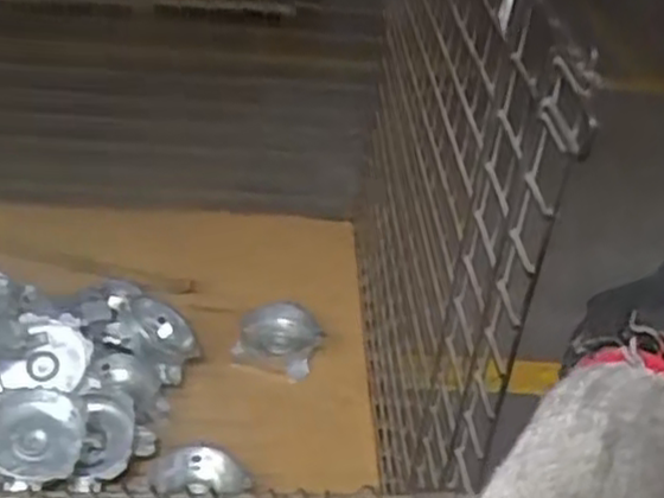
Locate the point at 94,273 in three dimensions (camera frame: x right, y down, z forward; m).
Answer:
(-0.469, 0.048, 1.664)

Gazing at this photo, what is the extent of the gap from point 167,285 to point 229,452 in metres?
0.401

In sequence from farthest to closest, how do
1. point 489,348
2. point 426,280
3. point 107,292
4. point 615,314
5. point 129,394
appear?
point 107,292 → point 129,394 → point 426,280 → point 489,348 → point 615,314

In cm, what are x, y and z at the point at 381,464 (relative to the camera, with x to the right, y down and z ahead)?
(7.2, 31.6, 124.2)

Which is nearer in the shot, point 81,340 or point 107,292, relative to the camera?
point 81,340

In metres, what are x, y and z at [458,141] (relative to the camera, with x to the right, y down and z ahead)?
(0.127, -0.108, 0.839)

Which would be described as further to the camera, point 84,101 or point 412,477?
point 84,101

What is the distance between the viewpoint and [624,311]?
0.985 ft

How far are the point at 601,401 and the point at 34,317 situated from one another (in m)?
1.147

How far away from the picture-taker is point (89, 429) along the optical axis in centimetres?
118.0

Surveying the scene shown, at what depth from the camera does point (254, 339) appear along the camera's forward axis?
1.402 m

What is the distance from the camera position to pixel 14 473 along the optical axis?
42.24 inches

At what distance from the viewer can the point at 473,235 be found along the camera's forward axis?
0.761 metres

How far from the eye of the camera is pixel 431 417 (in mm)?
920

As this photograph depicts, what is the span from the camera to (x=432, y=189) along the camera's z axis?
3.157ft

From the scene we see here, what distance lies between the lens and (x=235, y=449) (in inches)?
48.91

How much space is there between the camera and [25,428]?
1.130 m

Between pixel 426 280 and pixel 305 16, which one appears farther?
pixel 305 16

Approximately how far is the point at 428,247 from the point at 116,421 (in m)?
0.544

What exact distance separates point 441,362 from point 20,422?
23.63 inches

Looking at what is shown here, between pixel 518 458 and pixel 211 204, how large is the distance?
169.6 cm

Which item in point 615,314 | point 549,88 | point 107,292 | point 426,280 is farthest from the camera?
point 107,292

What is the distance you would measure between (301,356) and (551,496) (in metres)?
1.166
